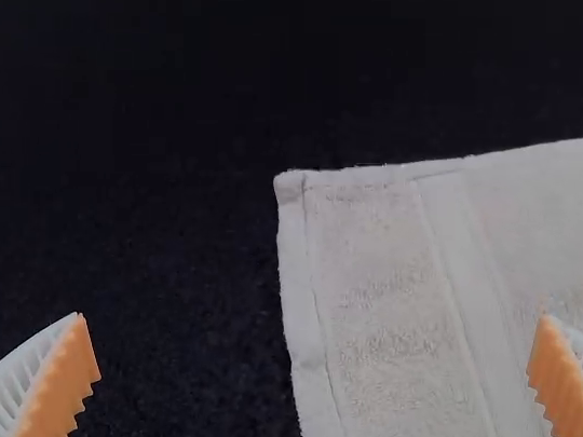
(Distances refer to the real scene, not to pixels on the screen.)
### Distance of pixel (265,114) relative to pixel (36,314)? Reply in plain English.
roughly 14.6 cm

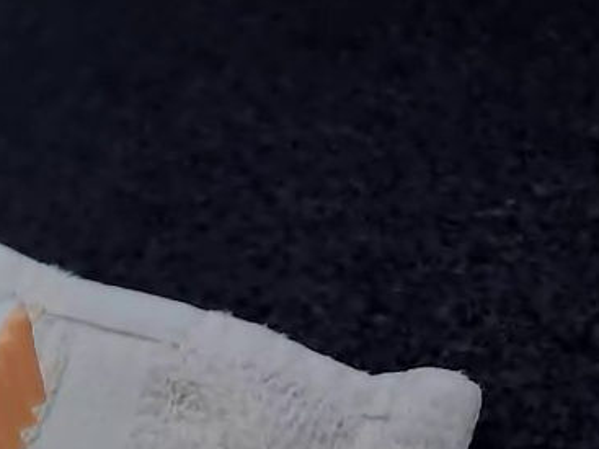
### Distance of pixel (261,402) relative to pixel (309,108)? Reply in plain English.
roughly 6.4 cm

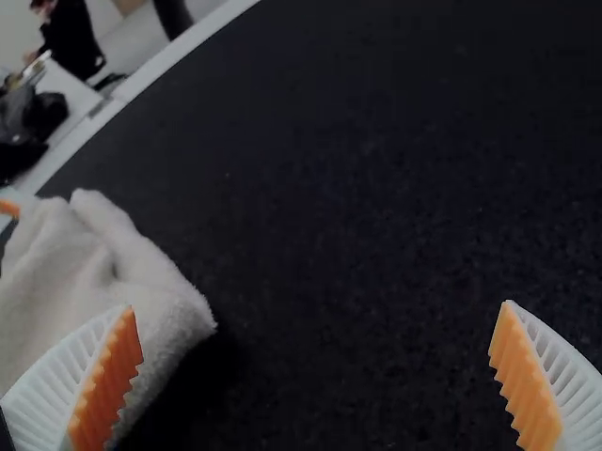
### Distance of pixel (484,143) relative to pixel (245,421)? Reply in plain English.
roughly 16.4 cm

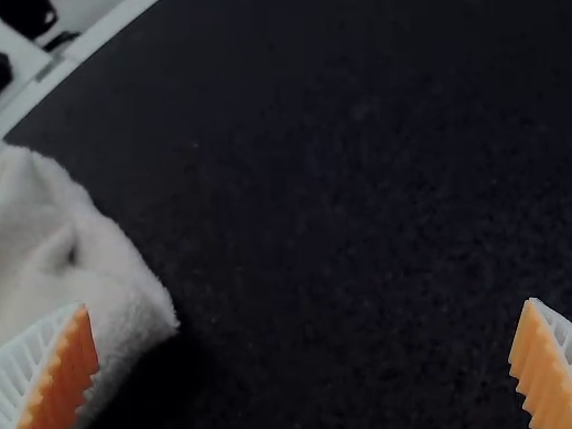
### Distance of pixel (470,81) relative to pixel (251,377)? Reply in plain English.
roughly 15.1 cm

